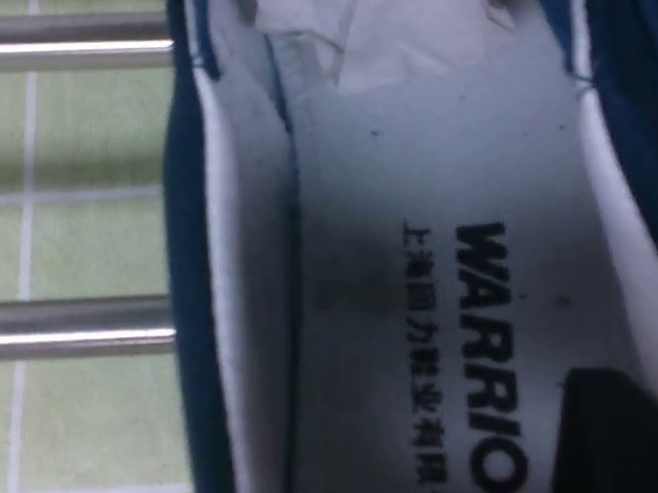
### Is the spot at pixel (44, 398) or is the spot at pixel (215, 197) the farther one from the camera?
the spot at pixel (44, 398)

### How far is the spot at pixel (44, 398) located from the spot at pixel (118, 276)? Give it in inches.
1.4 inches

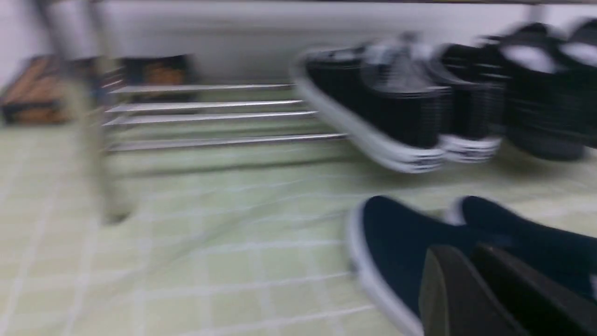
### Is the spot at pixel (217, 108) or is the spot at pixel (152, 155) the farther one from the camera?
the spot at pixel (217, 108)

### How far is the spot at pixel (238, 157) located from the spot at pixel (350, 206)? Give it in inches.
6.6 inches

